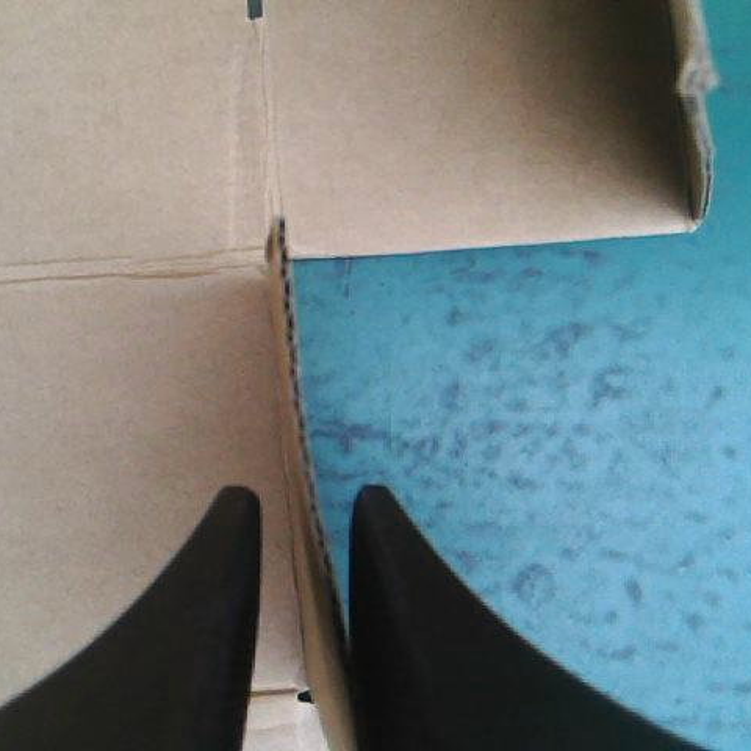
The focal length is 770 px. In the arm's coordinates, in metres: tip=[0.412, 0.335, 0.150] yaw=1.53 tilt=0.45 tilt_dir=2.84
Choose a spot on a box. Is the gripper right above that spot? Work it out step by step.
Box: pixel (41, 188)
Where the gripper would land: (266, 495)
Error right in the image ≈ -0.054 m
Error up in the image ≈ 0.071 m
Image right, in the arm's axes = (cos(yaw), sin(yaw)) = (cos(1.53), sin(1.53)) = (0.041, 0.999)
Image up, in the arm's axes = (-sin(yaw), cos(yaw)) = (-0.999, 0.041)
Move = error right × image right + error up × image up = -0.054 × (0.041, 0.999) + 0.071 × (-0.999, 0.041) = (-0.073, -0.051) m
Target = tip + move = (0.412, 0.335) + (-0.073, -0.051) = (0.339, 0.284) m
Length of the move = √((-0.073)² + (-0.051)²) = 0.089 m
Lined up (within 0.02 m)? 0.089 ≥ 0.02, so no
